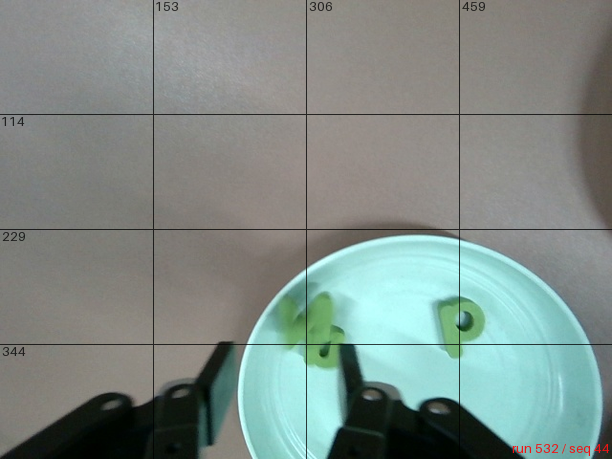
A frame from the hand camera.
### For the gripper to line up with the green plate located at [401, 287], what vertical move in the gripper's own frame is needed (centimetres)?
up by 2.6

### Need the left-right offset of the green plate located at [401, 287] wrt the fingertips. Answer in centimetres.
right by 6.5

